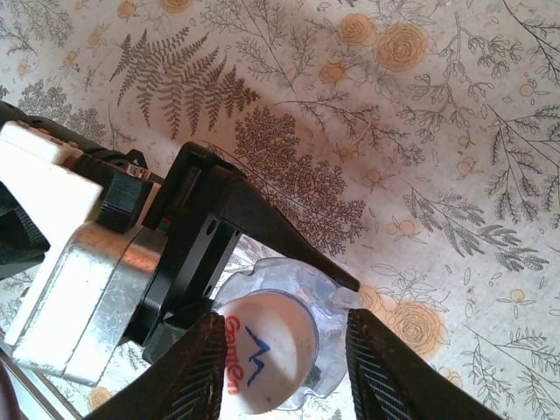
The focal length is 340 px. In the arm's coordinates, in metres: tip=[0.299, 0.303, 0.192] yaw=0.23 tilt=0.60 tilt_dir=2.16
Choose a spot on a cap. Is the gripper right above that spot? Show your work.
Cap: pixel (271, 346)
Where the gripper would land: (300, 315)
Offset right in the image ≈ -0.007 m
Offset up in the image ≈ -0.008 m
Image right, in the arm's axes = (cos(yaw), sin(yaw)) = (cos(0.23), sin(0.23)) = (0.974, 0.228)
Image up, in the arm's axes = (-sin(yaw), cos(yaw)) = (-0.228, 0.974)
Move = offset right * image right + offset up * image up = -0.007 * (0.974, 0.228) + (-0.008) * (-0.228, 0.974) = (-0.005, -0.009) m
Target = tip + move = (0.299, 0.303) + (-0.005, -0.009) = (0.294, 0.294) m
Length of the move = sqrt((-0.005)^2 + (-0.009)^2) = 0.010 m
Lined up (within 0.02 m)? 0.010 < 0.02, so yes
